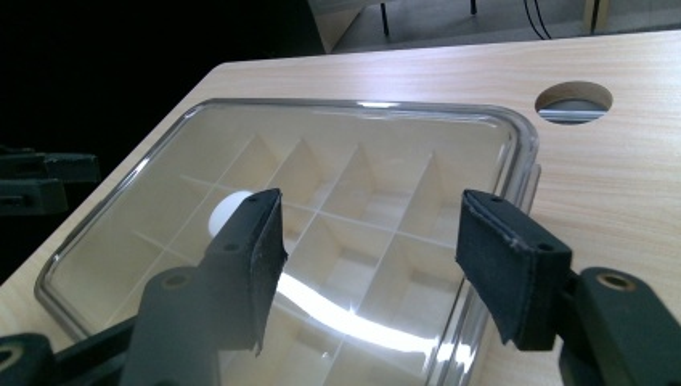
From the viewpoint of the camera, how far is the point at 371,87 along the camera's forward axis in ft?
1.246

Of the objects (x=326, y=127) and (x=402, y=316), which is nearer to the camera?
(x=402, y=316)

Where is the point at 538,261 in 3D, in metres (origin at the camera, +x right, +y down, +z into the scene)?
(0.038, 0.013, 0.066)

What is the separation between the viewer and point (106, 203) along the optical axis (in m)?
0.282

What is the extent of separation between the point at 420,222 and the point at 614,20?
1448mm

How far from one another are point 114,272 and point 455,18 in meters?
1.717

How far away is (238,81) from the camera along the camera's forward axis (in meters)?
0.535

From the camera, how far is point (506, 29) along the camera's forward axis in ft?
4.554

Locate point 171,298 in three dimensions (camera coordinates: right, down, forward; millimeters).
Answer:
(-30, 19, 61)

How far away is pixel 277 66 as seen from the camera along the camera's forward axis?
51.3 centimetres

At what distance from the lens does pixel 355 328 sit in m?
0.177

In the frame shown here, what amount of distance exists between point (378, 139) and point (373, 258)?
83 millimetres

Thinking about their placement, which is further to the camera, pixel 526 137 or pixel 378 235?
pixel 378 235

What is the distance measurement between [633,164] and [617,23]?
52.72 inches

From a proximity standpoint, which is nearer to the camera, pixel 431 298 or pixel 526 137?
pixel 526 137

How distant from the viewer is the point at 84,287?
0.255 meters

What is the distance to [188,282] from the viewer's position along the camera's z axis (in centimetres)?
6.5
